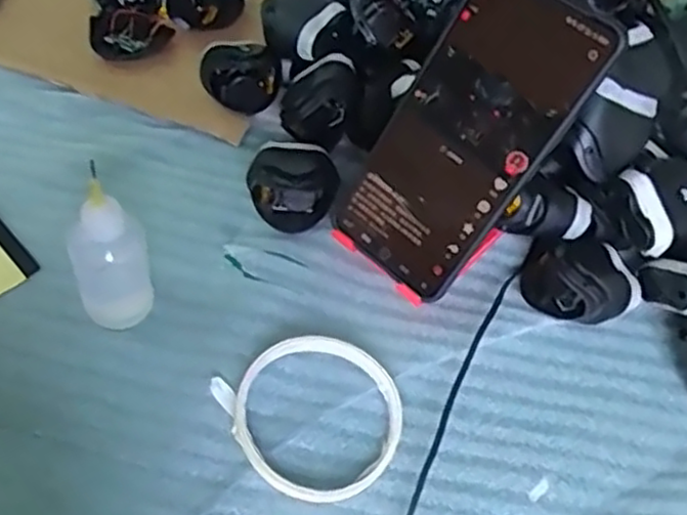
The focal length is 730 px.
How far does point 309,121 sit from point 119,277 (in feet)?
0.541

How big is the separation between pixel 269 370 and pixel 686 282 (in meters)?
0.235

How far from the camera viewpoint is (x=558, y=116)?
353 millimetres

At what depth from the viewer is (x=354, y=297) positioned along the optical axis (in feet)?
1.405

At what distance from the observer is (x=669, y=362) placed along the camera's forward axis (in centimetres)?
43.4

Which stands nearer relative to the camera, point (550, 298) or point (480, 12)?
point (480, 12)

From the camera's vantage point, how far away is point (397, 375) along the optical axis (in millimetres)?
396

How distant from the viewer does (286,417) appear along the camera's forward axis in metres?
0.377

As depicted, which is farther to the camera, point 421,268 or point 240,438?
point 421,268

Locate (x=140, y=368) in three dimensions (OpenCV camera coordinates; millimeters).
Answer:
(-109, 60, 381)

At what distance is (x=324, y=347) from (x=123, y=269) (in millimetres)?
114

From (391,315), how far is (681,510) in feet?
0.572

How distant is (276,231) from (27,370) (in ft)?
0.533

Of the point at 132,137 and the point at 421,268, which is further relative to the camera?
the point at 132,137

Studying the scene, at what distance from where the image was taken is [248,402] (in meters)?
0.372

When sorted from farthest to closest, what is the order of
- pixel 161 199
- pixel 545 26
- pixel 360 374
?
1. pixel 161 199
2. pixel 360 374
3. pixel 545 26

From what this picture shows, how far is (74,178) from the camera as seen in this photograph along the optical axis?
44.8 cm

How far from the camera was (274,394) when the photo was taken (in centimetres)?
38.2

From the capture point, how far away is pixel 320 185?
0.427 meters

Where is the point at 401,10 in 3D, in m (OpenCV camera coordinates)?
(0.037, -0.160, 0.479)

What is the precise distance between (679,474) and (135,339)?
0.296 m

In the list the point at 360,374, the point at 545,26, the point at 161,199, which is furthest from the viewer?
the point at 161,199

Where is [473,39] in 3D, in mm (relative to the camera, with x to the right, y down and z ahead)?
(63, -107, 367)
